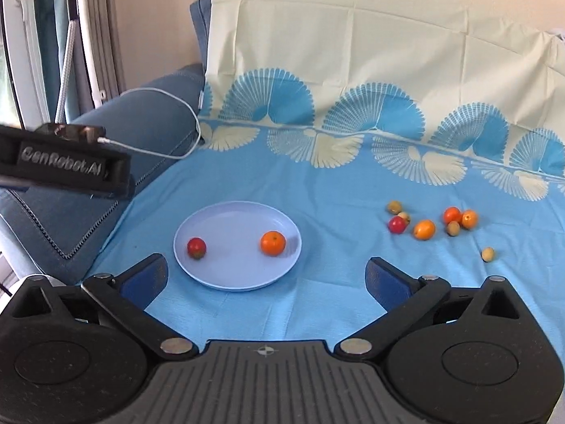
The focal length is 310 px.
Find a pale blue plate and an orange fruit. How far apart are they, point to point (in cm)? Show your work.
Pale blue plate: pixel (229, 216), depth ≈ 52.8 cm
Orange fruit: pixel (272, 243), depth ≈ 45.5 cm
Offset in the image plane ≈ 8.2 cm
Depth offset = 52.8 - 45.5 = 7.3 cm
Distance = √(offset in the image plane² + depth offset²) = √(8.2² + 7.3²) = 11.0 cm
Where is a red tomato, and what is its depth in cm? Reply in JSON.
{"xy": [197, 247], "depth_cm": 44.3}
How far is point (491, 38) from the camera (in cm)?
59.0
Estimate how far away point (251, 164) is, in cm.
69.8
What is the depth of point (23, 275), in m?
0.367
